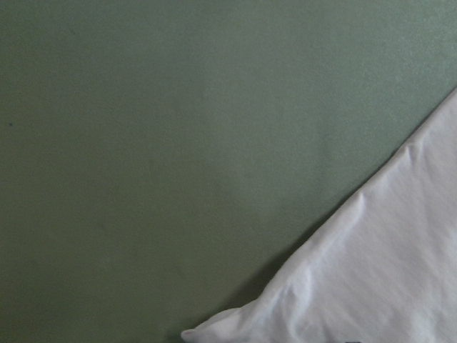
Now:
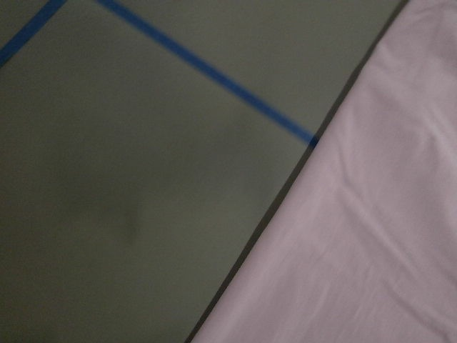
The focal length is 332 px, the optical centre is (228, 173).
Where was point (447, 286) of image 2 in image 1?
out of view
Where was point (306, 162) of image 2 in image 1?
out of view
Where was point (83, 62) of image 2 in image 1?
out of view
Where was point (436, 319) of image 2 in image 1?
out of view
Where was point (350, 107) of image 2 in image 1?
out of view
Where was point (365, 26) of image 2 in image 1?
out of view
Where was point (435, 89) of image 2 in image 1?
out of view
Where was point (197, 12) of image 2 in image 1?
out of view
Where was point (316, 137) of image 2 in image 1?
out of view
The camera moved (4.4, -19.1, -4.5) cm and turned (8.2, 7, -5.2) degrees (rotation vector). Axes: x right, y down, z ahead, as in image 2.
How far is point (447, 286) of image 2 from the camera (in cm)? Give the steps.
Match in image 1: out of view, so can't triangulate
Estimated depth ≈ 27.0 cm
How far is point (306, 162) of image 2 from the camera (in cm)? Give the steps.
Match in image 1: out of view, so can't triangulate
Estimated depth ≈ 26.8 cm
